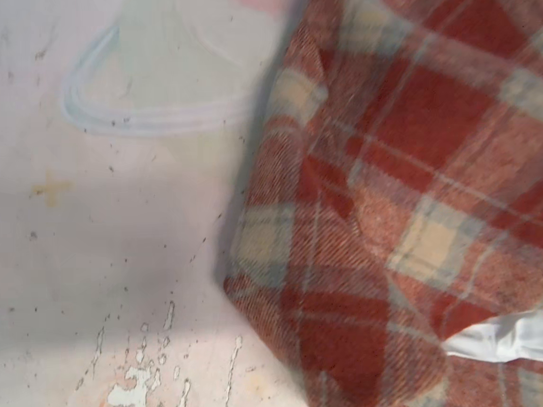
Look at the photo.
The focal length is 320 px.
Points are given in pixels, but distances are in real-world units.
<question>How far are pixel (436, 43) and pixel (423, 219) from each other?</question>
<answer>roughly 9.0 cm</answer>
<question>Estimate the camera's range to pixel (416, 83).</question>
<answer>roughly 20.1 cm</answer>
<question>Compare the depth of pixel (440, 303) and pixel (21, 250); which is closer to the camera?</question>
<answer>pixel (21, 250)</answer>
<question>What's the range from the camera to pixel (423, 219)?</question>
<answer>roughly 20.4 cm</answer>
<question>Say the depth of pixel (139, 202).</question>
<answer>roughly 19.4 cm</answer>
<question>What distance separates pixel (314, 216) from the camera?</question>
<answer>roughly 17.3 cm</answer>
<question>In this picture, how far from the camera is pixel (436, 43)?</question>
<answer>roughly 20.7 cm</answer>
